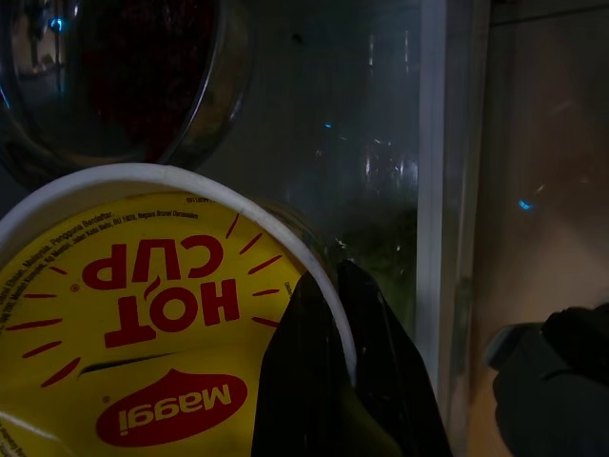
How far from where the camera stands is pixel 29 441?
0.10 meters

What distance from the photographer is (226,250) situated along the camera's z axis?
0.10m

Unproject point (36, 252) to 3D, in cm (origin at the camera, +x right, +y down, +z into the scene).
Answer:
(-6.2, 0.6, 8.8)

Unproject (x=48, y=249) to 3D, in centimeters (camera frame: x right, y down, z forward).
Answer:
(-6.0, 0.5, 9.0)

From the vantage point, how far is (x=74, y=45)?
25.6 centimetres

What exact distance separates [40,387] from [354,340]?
7.9 centimetres

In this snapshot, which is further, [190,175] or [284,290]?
[284,290]

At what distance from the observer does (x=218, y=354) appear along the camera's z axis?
0.11 metres

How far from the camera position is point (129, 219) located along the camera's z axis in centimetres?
9.3

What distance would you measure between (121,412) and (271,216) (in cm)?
7.3

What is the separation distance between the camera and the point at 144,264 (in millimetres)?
99

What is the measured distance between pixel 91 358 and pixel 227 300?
0.04 meters

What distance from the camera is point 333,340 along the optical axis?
0.07 meters

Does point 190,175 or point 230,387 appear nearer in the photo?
point 190,175

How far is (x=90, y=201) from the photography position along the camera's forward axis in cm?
8.4

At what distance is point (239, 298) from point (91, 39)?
0.24m

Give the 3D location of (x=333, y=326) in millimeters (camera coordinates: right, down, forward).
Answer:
(5, 19, 77)

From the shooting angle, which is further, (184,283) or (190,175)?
(184,283)

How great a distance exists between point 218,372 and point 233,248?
0.04m

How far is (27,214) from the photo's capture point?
3.08 inches

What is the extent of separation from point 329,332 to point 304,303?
0.01 meters
